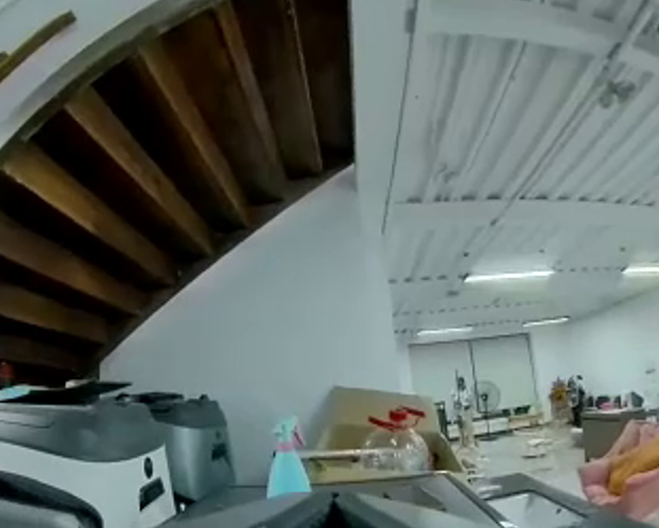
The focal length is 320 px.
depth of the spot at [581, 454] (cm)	339
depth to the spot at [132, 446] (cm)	61
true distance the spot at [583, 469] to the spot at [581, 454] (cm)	258
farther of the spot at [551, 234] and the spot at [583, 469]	spot at [551, 234]
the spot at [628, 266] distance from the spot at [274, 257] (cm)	503
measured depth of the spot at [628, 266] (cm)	367
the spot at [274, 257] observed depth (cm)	197
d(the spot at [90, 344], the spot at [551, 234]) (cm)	456
